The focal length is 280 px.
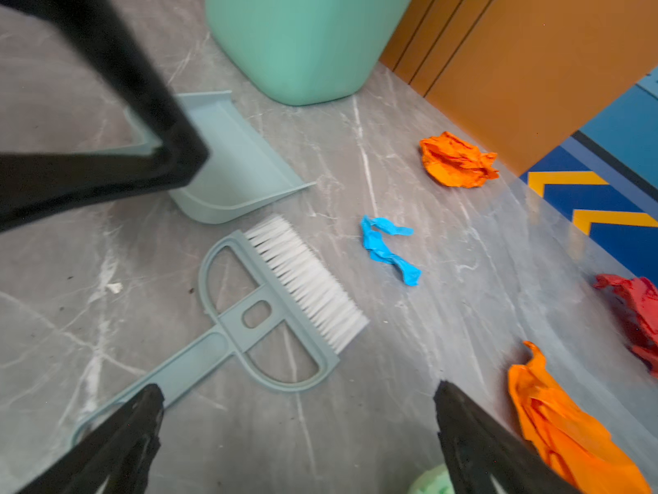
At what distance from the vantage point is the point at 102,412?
0.123 metres

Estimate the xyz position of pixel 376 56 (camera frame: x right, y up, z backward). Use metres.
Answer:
(0.057, 0.220, -0.344)

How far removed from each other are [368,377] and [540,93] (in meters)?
0.468

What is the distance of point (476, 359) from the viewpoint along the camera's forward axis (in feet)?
0.785

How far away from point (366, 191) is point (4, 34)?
1.124ft

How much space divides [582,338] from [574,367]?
4.5 cm

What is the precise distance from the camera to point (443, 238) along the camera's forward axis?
0.304 meters

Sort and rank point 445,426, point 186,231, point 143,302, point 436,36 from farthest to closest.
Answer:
1. point 436,36
2. point 186,231
3. point 143,302
4. point 445,426

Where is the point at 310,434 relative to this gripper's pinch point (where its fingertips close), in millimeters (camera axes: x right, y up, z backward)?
(0, -51, -64)

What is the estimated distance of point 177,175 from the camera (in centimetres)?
7.5

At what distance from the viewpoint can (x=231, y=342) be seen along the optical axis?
16.2 cm

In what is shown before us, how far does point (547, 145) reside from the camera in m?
0.456

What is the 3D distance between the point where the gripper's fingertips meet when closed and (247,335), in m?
0.084

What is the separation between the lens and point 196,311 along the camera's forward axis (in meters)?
0.163

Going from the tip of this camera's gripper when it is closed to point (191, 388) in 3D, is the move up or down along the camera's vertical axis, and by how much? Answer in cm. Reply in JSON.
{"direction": "down", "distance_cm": 2.3}

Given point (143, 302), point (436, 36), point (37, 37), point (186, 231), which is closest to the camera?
point (143, 302)

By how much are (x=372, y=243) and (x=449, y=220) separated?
0.423 feet

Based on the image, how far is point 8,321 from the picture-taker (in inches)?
4.80

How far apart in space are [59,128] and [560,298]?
492mm

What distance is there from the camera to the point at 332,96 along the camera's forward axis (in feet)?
1.107

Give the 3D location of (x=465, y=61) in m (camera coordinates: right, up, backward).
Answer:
(0.214, 0.277, -0.460)

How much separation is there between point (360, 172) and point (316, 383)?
20.6 centimetres

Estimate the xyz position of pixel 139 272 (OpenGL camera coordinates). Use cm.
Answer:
(-11.7, -1.5, -16.0)

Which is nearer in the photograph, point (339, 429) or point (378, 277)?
point (339, 429)

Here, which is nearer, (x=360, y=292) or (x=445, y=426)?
(x=445, y=426)

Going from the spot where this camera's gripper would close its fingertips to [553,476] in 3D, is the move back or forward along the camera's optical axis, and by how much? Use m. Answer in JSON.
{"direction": "back", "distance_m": 0.029}

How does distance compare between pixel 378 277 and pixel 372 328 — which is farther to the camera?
pixel 378 277
